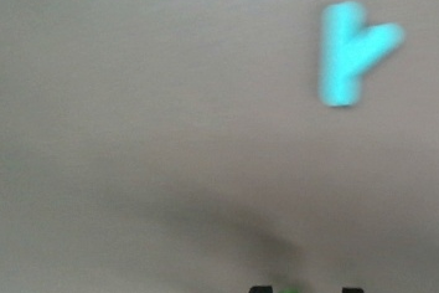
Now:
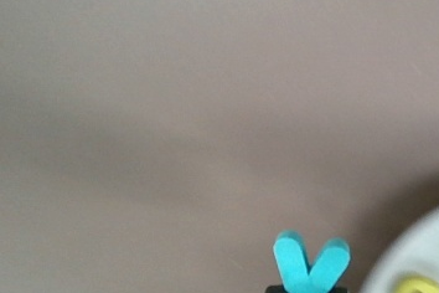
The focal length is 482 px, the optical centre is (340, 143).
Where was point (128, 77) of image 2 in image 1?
out of view
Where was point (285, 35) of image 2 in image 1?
out of view
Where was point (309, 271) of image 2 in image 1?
moved
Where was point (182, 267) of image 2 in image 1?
out of view
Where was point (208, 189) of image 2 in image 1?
out of view
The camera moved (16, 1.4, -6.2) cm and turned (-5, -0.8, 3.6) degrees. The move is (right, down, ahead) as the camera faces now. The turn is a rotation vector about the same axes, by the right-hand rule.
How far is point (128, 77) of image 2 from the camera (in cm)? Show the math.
In image 1: out of view, so can't triangulate
Estimated depth ≈ 24.4 cm
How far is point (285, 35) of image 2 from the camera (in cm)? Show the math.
In image 1: out of view, so can't triangulate
Estimated depth ≈ 24.3 cm
